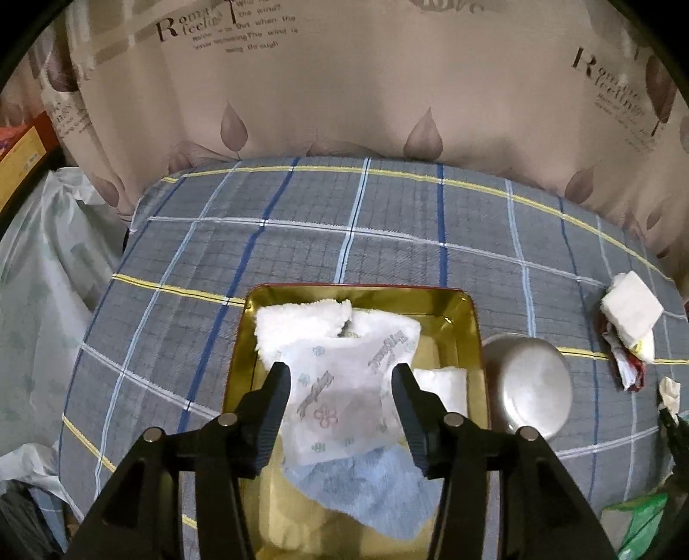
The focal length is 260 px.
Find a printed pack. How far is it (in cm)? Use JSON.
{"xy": [345, 401], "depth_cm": 14.0}
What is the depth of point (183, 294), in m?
0.255
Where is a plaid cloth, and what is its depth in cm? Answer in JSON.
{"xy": [302, 241], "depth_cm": 27.9}
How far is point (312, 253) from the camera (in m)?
0.270
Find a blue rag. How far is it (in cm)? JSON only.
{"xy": [370, 491], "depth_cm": 13.6}
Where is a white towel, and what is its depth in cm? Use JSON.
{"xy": [297, 323], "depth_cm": 17.6}
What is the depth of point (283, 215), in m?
0.301
